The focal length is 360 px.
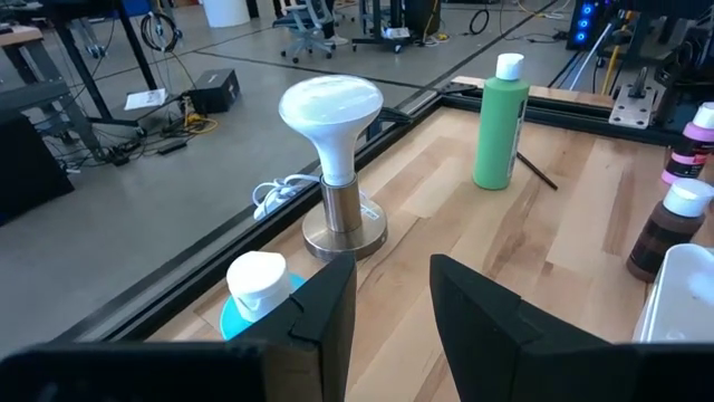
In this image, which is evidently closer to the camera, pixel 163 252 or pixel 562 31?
pixel 163 252

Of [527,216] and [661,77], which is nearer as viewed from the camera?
[527,216]

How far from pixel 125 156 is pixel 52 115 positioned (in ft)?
1.690

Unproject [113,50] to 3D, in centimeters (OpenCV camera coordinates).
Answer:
(-288.0, -178.8, 416.7)

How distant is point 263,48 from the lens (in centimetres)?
436.9

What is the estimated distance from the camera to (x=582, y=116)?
0.587 meters

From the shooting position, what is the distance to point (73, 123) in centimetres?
224.2

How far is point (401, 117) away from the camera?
605mm

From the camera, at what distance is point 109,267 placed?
161.0 centimetres

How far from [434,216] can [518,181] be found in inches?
5.40

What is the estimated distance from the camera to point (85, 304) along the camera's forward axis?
145.5 centimetres

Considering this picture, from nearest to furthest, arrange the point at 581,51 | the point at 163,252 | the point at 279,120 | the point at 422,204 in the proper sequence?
the point at 422,204 → the point at 163,252 → the point at 279,120 → the point at 581,51

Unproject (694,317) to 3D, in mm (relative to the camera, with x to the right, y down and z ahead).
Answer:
(259, 88, 278)

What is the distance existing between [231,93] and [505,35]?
3.082 m

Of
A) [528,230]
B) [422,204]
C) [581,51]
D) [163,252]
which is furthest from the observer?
[581,51]

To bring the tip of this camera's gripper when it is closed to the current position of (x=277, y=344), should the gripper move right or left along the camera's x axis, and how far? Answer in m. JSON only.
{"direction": "left", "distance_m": 0.019}

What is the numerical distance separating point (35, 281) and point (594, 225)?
2.084 m

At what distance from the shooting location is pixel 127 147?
2.474 m

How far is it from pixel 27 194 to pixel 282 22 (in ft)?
9.183

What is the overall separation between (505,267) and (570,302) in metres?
0.064

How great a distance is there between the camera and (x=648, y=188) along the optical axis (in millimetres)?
450

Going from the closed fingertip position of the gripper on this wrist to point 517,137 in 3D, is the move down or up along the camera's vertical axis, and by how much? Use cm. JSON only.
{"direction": "up", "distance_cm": 9.8}

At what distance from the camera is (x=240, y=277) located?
0.161 meters

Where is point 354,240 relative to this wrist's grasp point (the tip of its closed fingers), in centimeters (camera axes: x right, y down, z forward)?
(-1.7, 2.0, 28.0)

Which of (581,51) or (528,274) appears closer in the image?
(528,274)

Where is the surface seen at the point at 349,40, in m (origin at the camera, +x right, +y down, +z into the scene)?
(-0.118, -1.841, 4.059)

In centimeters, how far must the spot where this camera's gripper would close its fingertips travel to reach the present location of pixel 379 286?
25.6
